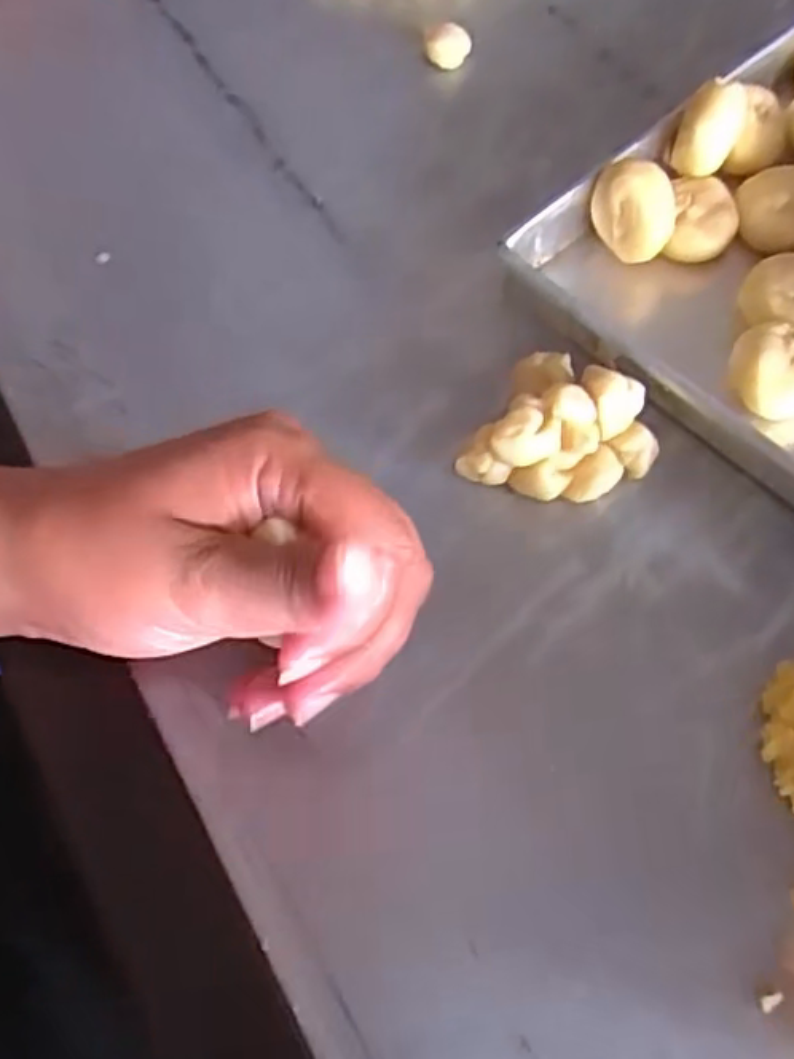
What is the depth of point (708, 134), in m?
0.39
